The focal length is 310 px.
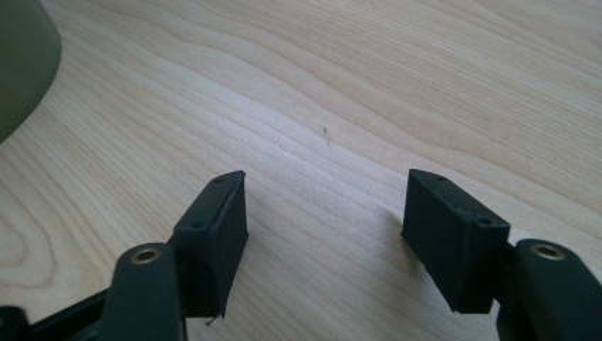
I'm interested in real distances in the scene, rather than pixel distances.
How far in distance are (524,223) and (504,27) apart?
0.387 ft

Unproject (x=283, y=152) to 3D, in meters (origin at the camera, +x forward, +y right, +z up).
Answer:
(0.127, -0.007, 0.007)

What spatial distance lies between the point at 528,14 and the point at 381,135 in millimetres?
129

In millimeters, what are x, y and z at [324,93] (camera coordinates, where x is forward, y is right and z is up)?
(143, 11, 36)

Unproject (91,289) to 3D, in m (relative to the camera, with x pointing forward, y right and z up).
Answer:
(0.099, -0.068, -0.038)

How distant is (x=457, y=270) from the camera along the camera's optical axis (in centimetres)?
6.8

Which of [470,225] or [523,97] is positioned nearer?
[470,225]

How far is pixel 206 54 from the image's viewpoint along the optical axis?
0.516 ft

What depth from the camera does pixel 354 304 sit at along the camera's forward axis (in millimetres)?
97

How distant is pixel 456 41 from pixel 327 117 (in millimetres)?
88

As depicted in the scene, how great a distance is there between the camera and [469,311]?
69 mm

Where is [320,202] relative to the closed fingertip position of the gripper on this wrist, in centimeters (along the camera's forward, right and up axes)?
(0.3, -0.1, -0.5)

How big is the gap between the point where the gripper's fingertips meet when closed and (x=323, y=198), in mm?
5

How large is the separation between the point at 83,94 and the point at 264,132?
8.9 cm

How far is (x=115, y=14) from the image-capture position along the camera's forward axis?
175mm

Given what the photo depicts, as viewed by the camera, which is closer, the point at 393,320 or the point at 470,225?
the point at 470,225

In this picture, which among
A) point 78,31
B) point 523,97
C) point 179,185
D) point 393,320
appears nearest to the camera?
point 393,320

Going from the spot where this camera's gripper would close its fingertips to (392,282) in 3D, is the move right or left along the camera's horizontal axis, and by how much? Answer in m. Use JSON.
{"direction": "right", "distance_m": 0.021}

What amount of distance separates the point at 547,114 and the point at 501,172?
0.140ft

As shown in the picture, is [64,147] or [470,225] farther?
[64,147]

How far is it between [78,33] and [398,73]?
0.17 m

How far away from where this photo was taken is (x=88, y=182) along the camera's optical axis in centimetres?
11.9

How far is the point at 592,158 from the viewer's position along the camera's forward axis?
0.12 meters

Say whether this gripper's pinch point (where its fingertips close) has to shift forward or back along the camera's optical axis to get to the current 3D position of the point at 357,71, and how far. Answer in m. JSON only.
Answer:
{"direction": "forward", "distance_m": 0.038}

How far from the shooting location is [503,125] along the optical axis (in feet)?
0.44

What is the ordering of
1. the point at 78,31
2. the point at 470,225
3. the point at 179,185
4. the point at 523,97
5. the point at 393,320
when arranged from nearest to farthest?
the point at 470,225 < the point at 393,320 < the point at 179,185 < the point at 523,97 < the point at 78,31

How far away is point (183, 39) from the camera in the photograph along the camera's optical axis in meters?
0.16
